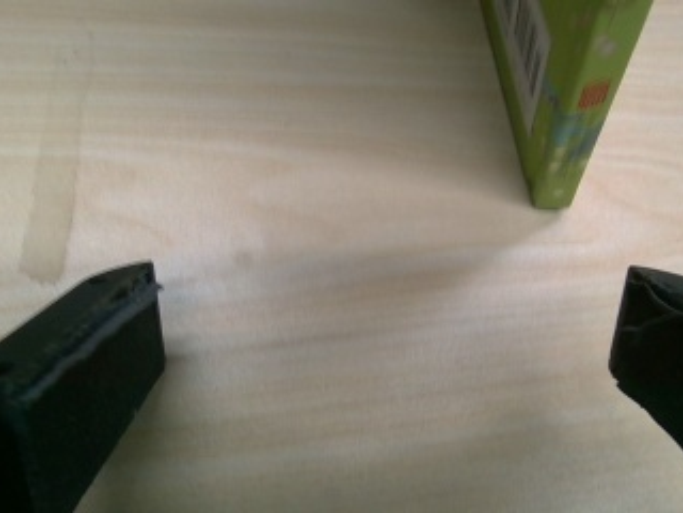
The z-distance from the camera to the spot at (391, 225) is 12.8 cm.
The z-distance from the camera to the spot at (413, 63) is 16.3 cm.
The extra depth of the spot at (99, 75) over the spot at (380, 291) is 2.3 cm.
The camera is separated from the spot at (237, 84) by 14.7 cm.
